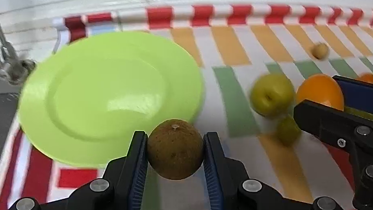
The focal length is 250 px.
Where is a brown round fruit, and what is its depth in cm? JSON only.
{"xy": [175, 150], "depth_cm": 10.6}
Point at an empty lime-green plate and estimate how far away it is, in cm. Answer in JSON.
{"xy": [97, 88], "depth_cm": 29.9}
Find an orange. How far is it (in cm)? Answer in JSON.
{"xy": [320, 91], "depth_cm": 13.6}
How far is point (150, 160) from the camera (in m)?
0.111
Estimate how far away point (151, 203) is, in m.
0.195
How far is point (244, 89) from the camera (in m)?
0.303
